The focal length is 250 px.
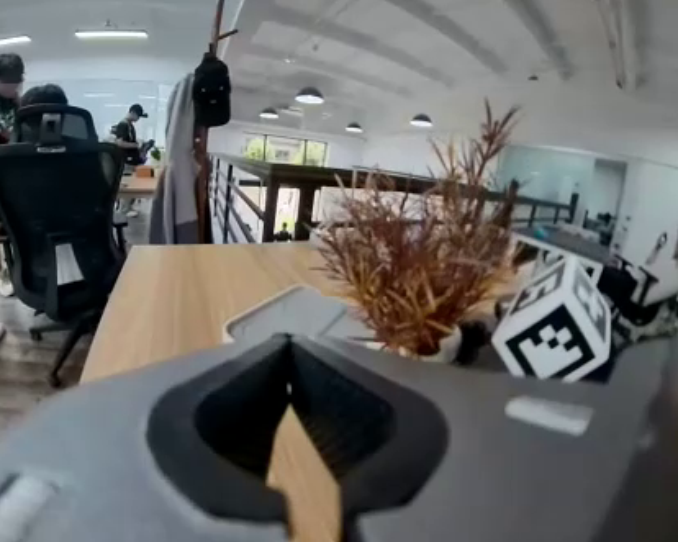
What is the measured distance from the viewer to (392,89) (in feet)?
16.974

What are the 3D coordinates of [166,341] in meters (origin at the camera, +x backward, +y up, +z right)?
(-0.313, -0.118, -0.247)

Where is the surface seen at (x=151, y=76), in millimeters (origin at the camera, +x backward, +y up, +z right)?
(-2633, 3392, -3194)

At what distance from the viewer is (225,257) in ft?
1.969

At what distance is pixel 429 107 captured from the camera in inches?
205.23

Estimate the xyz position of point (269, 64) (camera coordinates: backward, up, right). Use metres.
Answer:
(-3.888, 4.305, -1.259)

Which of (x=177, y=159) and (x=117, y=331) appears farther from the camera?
(x=177, y=159)

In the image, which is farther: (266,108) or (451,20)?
(266,108)

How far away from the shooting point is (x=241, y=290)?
0.486 metres

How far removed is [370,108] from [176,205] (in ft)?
21.672

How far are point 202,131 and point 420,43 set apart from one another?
4743mm

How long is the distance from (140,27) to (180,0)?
1186 millimetres

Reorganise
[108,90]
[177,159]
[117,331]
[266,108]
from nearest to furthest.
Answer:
1. [117,331]
2. [177,159]
3. [108,90]
4. [266,108]

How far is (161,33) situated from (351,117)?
16.504 feet

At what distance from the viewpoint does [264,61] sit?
375.1cm

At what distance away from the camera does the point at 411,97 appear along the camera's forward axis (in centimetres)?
527.4

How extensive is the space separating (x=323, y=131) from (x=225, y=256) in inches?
255.30

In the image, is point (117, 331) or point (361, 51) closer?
point (117, 331)

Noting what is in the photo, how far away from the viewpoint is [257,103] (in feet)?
15.889

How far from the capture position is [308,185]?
885 mm

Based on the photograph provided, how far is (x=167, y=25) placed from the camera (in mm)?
2183

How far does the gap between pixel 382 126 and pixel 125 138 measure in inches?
230.70

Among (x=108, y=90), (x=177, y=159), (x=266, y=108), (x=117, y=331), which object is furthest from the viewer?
(x=266, y=108)
